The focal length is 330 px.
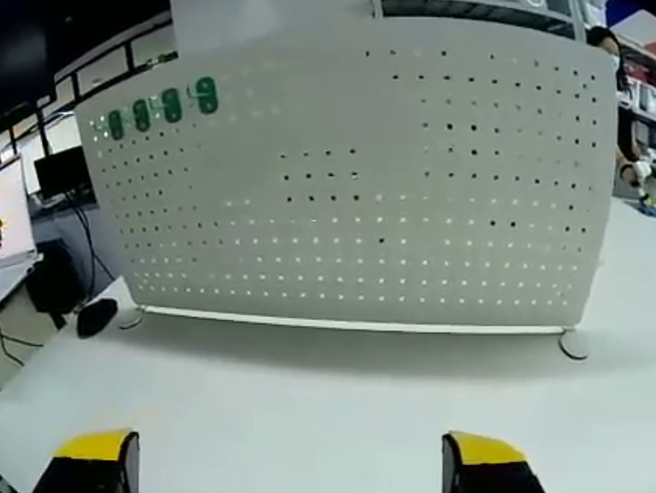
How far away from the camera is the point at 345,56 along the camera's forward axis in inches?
11.60

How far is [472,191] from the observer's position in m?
0.329

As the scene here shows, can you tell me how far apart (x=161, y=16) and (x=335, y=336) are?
13.510 feet

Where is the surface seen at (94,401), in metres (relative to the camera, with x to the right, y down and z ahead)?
(-0.300, 0.196, 0.311)

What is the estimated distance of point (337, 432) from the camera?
0.284m

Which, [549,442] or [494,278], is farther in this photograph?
[494,278]

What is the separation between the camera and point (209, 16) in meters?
2.277

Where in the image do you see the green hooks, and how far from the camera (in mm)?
(161, 108), 346 mm

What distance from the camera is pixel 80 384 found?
0.337 metres

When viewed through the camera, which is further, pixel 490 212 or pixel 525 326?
pixel 525 326

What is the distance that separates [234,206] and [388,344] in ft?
0.844

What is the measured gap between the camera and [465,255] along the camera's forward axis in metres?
0.361

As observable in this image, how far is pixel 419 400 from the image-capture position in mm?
312

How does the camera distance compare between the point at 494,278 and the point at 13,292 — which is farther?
the point at 13,292

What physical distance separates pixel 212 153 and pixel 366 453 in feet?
1.191

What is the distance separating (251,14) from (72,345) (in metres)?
2.882

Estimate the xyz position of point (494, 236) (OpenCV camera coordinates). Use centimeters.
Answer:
(19.1, -1.6, 34.4)

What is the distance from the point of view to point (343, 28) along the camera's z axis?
0.281 m
